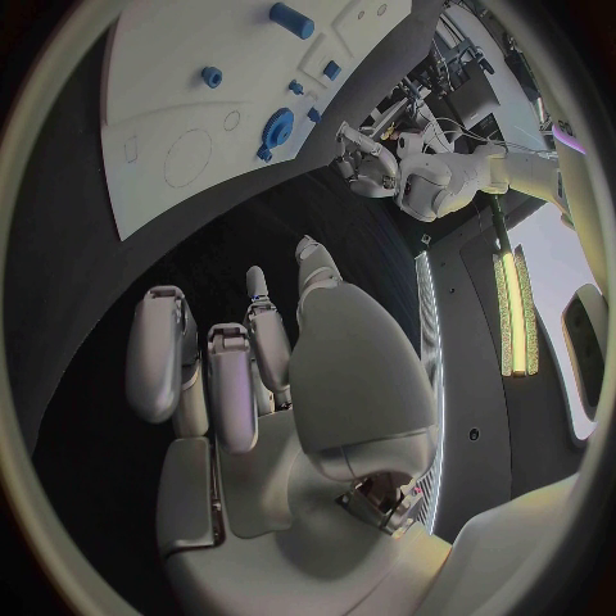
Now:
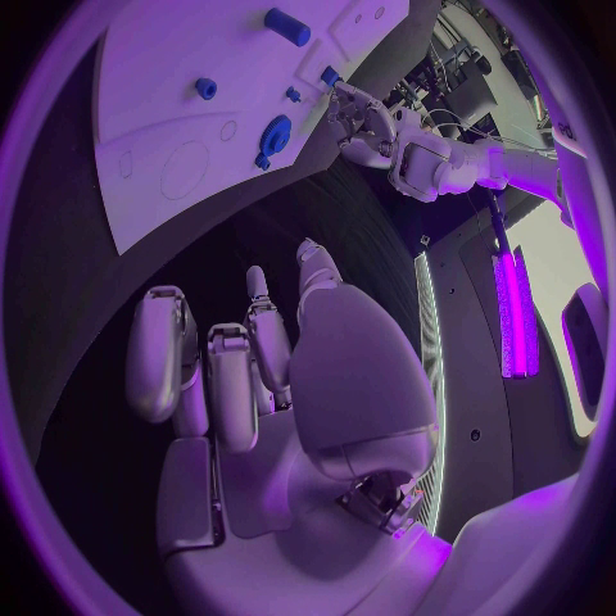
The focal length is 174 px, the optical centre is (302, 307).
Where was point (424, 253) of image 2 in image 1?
[425, 252]
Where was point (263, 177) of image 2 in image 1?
[265, 169]
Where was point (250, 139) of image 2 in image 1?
[253, 130]
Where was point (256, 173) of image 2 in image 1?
[258, 165]
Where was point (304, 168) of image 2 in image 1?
[306, 163]
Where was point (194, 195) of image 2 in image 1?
[197, 184]
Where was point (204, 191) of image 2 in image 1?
[207, 181]
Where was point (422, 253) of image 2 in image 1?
[423, 252]
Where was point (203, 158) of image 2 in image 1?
[206, 147]
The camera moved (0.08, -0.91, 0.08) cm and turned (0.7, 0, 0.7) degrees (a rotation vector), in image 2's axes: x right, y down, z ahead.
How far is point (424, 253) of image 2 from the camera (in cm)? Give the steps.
Same point in image 1: (425, 252)
Lens distortion: too large to triangulate
Depth by eye ≈ 263.1 cm
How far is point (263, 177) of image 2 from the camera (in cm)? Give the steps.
Same point in image 1: (265, 169)
Lens distortion: too large to triangulate
Depth by eye ≈ 34.3 cm
